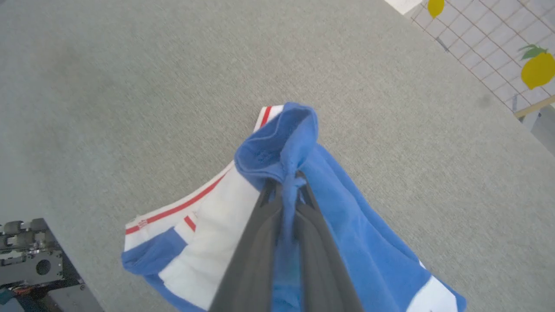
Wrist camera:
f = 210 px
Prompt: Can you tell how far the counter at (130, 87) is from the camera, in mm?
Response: Approximately 219 millimeters

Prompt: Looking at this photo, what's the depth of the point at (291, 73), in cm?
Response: Approximately 23.2 centimeters

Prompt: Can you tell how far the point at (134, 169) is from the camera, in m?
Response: Approximately 0.194 meters

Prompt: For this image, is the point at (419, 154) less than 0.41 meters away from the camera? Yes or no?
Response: Yes

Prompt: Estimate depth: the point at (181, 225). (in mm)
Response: Approximately 166 millimeters

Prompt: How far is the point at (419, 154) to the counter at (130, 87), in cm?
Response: Approximately 30.6 centimeters

